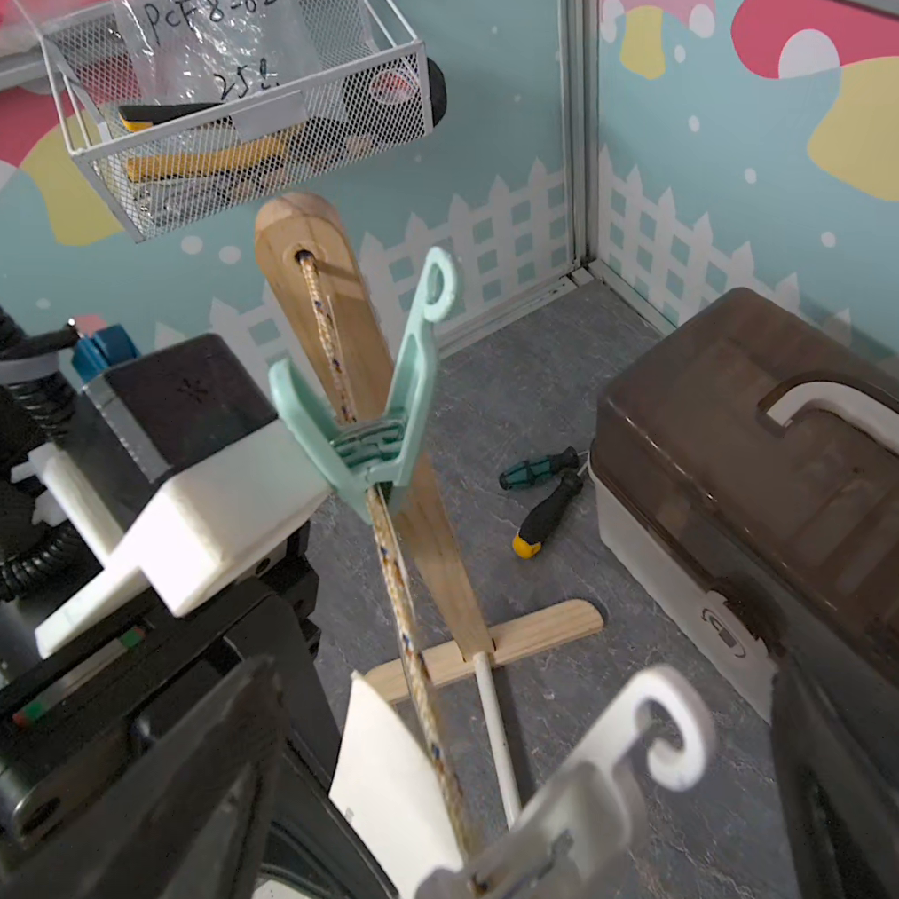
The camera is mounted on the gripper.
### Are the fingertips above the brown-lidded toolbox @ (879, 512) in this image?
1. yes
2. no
2

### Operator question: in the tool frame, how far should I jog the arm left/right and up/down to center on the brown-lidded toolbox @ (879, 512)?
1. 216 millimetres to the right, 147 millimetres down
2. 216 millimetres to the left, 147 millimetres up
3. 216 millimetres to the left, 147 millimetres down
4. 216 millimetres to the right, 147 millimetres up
1

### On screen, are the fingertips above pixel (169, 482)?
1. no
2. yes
1

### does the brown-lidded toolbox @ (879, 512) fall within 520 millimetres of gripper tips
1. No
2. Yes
2

